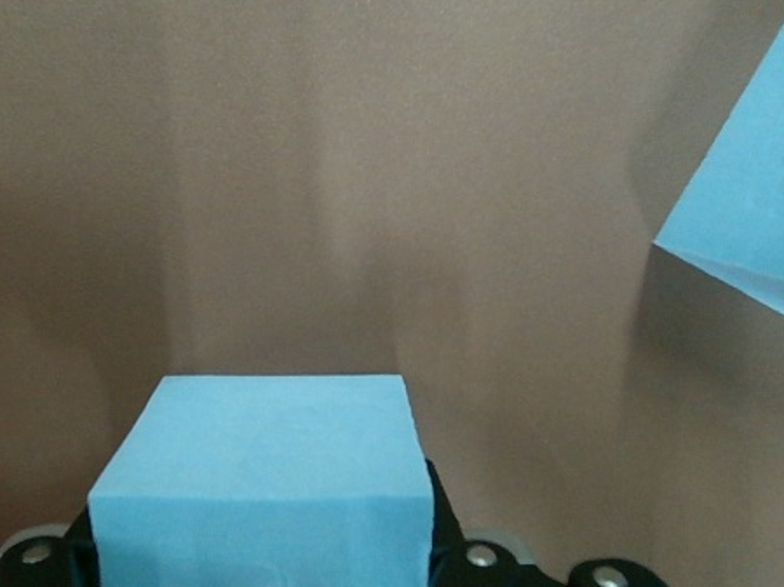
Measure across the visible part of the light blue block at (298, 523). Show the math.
Actual size ≈ 6.0 cm
Edge pixels: (93, 523), (431, 523)
Size in pixels = 431 - 93 = 338 px
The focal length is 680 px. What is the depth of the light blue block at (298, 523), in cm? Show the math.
Depth = focal length * actual size / size in pixels = 680 * 6.0 / 338 = 12.1 cm
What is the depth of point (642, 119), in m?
0.162
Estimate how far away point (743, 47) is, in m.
0.160
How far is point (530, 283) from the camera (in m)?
0.169
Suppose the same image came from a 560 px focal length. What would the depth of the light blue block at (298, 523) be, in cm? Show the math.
Depth = focal length * actual size / size in pixels = 560 * 6.0 / 338 = 9.9 cm
